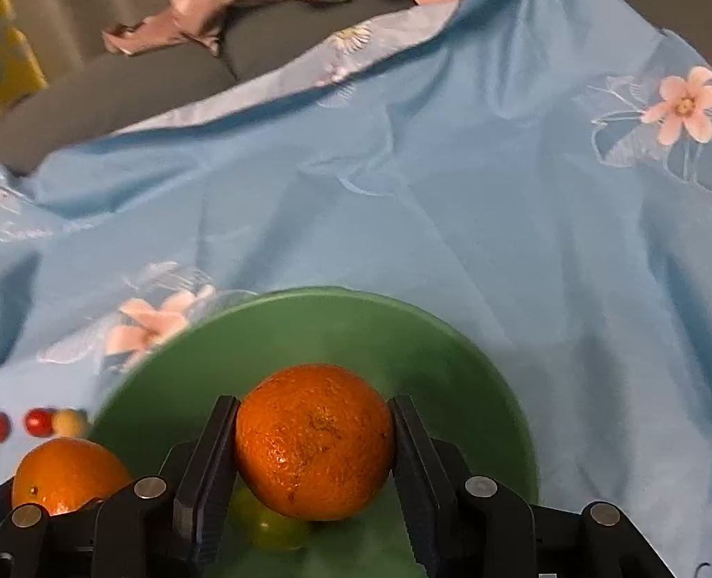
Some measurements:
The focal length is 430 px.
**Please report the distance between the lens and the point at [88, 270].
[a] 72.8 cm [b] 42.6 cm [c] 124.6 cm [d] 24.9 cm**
[b]

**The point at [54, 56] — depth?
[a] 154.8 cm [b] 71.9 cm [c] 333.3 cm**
[b]

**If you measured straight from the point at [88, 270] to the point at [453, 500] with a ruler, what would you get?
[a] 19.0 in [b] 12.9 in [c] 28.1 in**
[a]

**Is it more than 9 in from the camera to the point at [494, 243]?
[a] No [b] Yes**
[b]

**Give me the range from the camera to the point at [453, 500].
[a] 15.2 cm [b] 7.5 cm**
[b]

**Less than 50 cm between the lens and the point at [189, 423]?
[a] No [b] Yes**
[b]

